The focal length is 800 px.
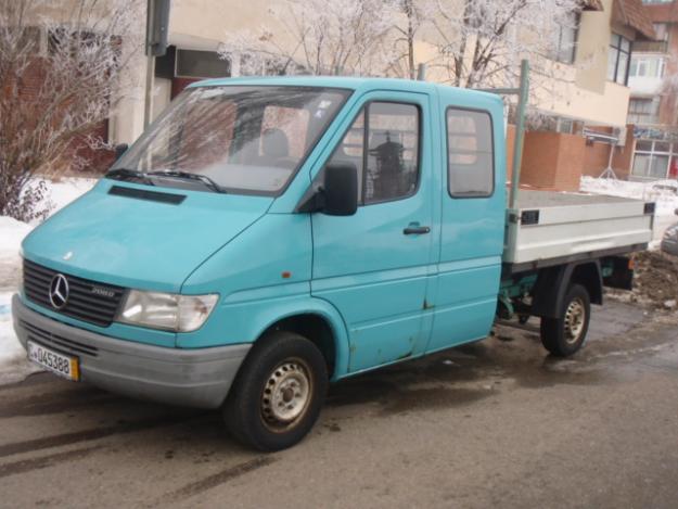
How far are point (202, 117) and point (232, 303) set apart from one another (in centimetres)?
169

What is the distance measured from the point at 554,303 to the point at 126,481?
4.21 meters

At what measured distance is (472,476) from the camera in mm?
4523

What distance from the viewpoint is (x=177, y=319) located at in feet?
13.4

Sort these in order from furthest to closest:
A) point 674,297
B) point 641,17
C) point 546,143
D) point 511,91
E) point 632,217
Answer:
1. point 641,17
2. point 546,143
3. point 674,297
4. point 632,217
5. point 511,91

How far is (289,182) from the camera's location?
15.1 feet

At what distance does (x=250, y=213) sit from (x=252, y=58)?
1184 cm

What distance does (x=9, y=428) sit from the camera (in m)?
4.80

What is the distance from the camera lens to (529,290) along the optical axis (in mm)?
7309

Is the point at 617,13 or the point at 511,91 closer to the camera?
the point at 511,91

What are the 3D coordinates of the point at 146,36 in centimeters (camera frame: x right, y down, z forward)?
(-168, -191, 701)

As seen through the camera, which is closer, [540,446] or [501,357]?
[540,446]

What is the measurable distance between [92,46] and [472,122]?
303 inches

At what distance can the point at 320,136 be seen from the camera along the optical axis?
189 inches

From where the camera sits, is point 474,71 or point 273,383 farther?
point 474,71

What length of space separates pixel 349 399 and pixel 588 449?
167 centimetres

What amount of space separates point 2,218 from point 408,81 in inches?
257

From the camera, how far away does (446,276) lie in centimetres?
560

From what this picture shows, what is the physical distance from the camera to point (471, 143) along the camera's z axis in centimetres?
586

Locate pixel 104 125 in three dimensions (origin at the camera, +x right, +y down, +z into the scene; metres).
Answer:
(-4.92, -2.71, 16.81)

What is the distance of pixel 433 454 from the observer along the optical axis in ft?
15.8

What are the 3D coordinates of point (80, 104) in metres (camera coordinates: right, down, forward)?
(-3.55, -2.06, 11.01)

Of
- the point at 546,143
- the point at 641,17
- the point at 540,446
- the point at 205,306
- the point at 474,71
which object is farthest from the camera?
the point at 641,17
